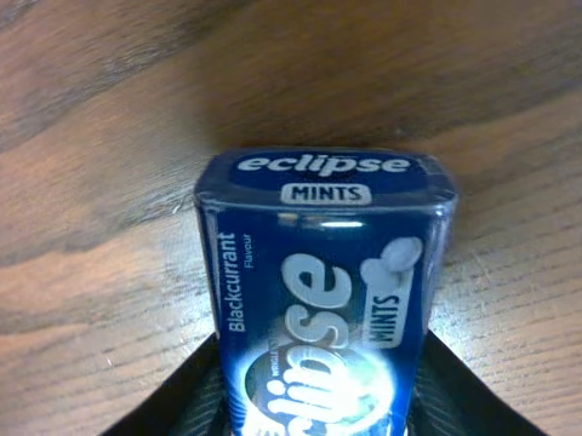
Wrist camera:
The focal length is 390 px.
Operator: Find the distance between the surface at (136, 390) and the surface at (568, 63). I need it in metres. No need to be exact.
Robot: The straight-line distance between the surface at (136, 390) and the surface at (568, 63) is 0.13 m.
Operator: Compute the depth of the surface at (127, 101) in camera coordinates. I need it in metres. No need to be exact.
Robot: The surface at (127, 101) appears at a camera distance of 0.07 m.
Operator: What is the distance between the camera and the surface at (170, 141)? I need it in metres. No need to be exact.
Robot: The distance from the camera to the surface at (170, 141) is 0.08 m.
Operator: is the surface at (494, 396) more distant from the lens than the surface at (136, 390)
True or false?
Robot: False
